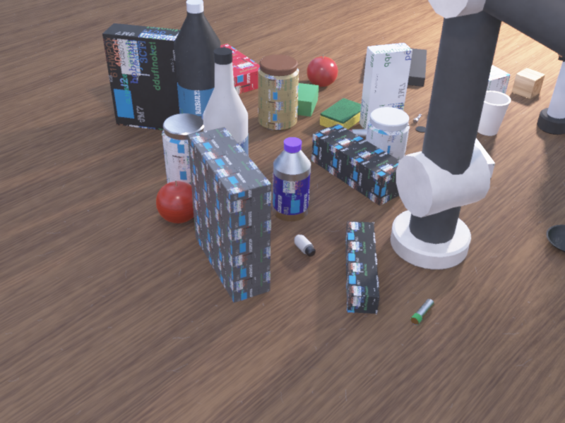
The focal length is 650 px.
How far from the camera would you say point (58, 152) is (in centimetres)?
133.8

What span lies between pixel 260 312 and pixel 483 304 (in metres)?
0.350

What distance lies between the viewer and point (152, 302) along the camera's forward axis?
100.1 cm

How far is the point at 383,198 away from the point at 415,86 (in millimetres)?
518

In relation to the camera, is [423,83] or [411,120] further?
[423,83]

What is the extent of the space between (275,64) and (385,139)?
0.974ft

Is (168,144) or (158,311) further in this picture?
(168,144)

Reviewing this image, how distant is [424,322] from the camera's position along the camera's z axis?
97.9cm

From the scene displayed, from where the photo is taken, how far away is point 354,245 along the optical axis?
41.79 inches

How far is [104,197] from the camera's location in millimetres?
1218

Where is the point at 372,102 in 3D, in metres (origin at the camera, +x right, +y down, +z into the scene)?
(0.194, -0.235, 1.389)

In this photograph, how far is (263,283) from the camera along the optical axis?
100.9cm

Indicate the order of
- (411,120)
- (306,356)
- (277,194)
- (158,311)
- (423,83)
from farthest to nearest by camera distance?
(423,83) > (411,120) > (277,194) > (158,311) > (306,356)

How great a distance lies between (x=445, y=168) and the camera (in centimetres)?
98.4

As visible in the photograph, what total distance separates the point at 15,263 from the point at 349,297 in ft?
1.809

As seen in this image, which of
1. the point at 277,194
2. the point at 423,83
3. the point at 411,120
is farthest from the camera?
the point at 423,83

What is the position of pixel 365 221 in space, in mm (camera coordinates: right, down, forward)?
(151, 17, 1175)

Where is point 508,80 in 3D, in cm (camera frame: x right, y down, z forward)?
(52.8, -30.8, 151.1)

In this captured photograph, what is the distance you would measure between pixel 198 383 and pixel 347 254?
0.321 meters

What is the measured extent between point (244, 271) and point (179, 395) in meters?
0.207

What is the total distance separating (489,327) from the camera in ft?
3.194

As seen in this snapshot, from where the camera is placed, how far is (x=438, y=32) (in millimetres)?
1901

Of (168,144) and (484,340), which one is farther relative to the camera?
(168,144)
